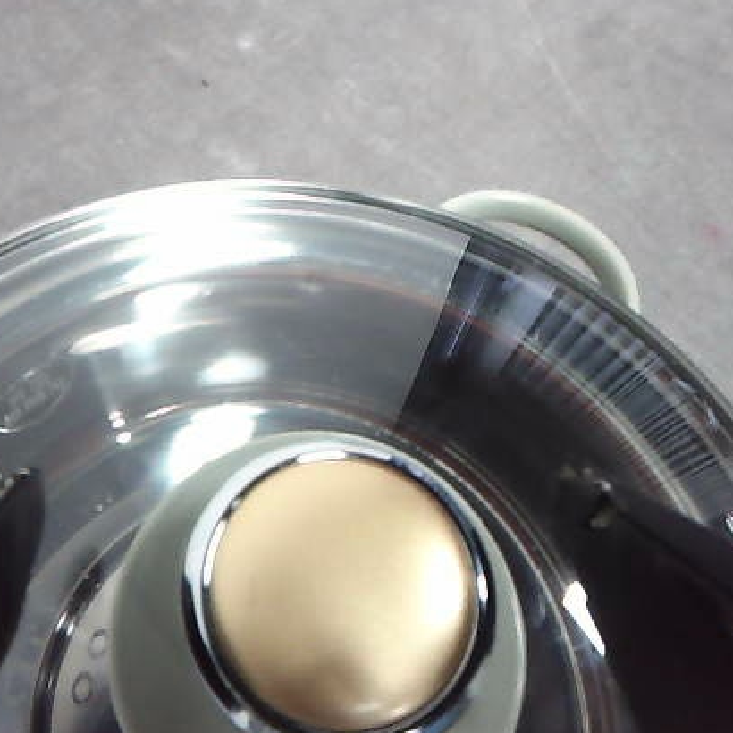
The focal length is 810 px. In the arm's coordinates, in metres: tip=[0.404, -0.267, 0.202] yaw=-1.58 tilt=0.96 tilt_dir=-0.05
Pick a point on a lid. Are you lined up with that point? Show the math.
Lid: at (297, 408)
Spot straight below the gripper: (300, 488)
Error right in the image ≈ 0.005 m
Error up in the image ≈ 0.072 m
Image right, in the arm's axes = (cos(yaw), sin(yaw)) = (cos(-1.58), sin(-1.58)) = (-0.009, -1.000)
Image up, in the arm's axes = (-sin(yaw), cos(yaw)) = (1.000, -0.009)
Move = error right × image right + error up × image up = 0.005 × (-0.009, -1.000) + 0.072 × (1.000, -0.009) = (0.072, -0.006) m
Target = tip + move = (0.404, -0.267) + (0.072, -0.006) = (0.476, -0.273) m
Distance to move = √(0.072² + (-0.006)²) = 0.072 m
Lined up (within 0.02 m)? 0.072 ≥ 0.02, so no
